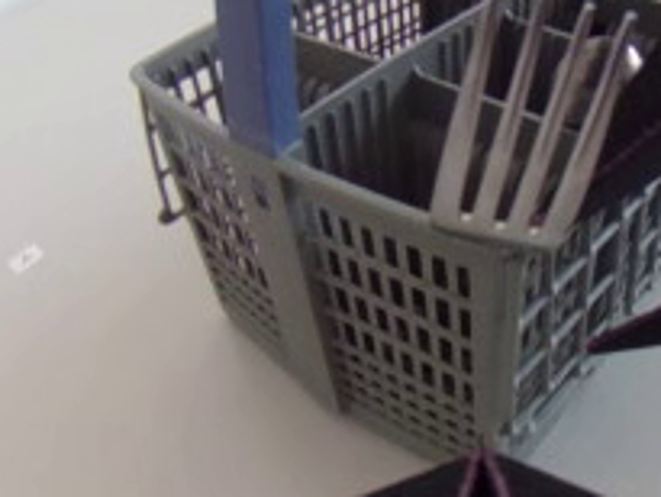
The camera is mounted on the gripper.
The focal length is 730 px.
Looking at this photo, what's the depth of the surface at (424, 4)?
approximately 31 cm
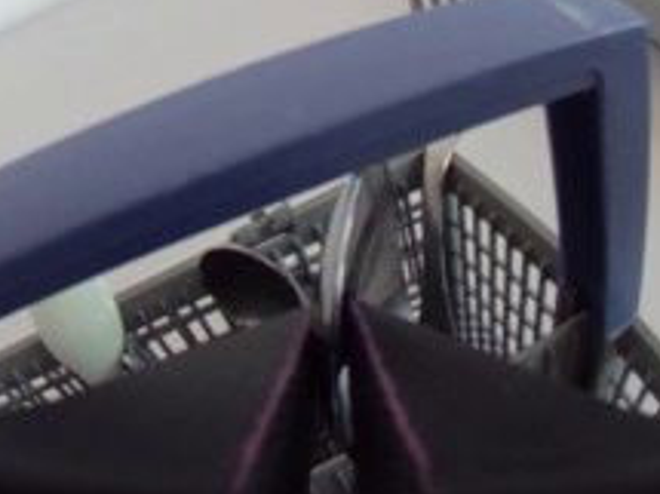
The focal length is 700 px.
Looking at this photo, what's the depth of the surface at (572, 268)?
approximately 13 cm
